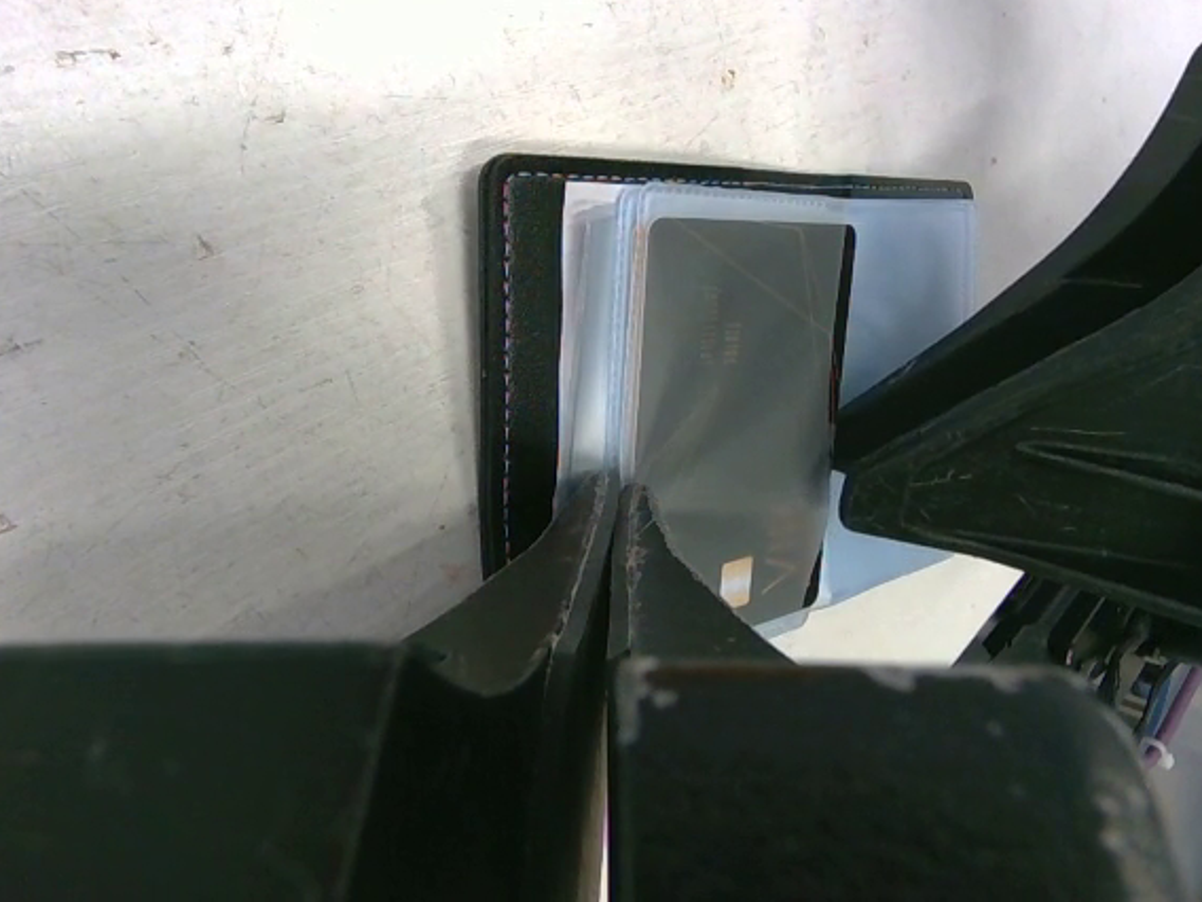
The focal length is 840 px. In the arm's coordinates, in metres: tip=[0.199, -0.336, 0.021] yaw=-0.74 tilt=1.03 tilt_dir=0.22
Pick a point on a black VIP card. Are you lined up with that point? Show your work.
Black VIP card: pixel (745, 297)
Where the gripper would land if lowered straight down: (589, 491)
Offset right in the image ≈ 0.024 m
Offset up in the image ≈ 0.036 m
Image right, in the arm's axes = (cos(yaw), sin(yaw)) = (cos(-0.74), sin(-0.74)) = (0.738, -0.674)
Image up, in the arm's axes = (-sin(yaw), cos(yaw)) = (0.674, 0.738)
Move = offset right × image right + offset up × image up = 0.024 × (0.738, -0.674) + 0.036 × (0.674, 0.738) = (0.042, 0.010) m
Target = tip + move = (0.199, -0.336) + (0.042, 0.010) = (0.241, -0.326) m
Length of the move = √(0.042² + 0.010²) = 0.043 m
Lined up (within 0.02 m)? 0.043 ≥ 0.02, so no
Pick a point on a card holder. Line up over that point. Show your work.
Card holder: pixel (519, 183)
Where the gripper would land if lowered straight down: (589, 491)
Offset right in the image ≈ -0.022 m
Offset up in the image ≈ 0.053 m
Image right, in the arm's axes = (cos(yaw), sin(yaw)) = (cos(-0.74), sin(-0.74)) = (0.738, -0.674)
Image up, in the arm's axes = (-sin(yaw), cos(yaw)) = (0.674, 0.738)
Move = offset right × image right + offset up × image up = -0.022 × (0.738, -0.674) + 0.053 × (0.674, 0.738) = (0.019, 0.054) m
Target = tip + move = (0.199, -0.336) + (0.019, 0.054) = (0.218, -0.282) m
Length of the move = √(0.019² + 0.054²) = 0.057 m
Lined up already (within 0.02 m)? 0.057 ≥ 0.02, so no
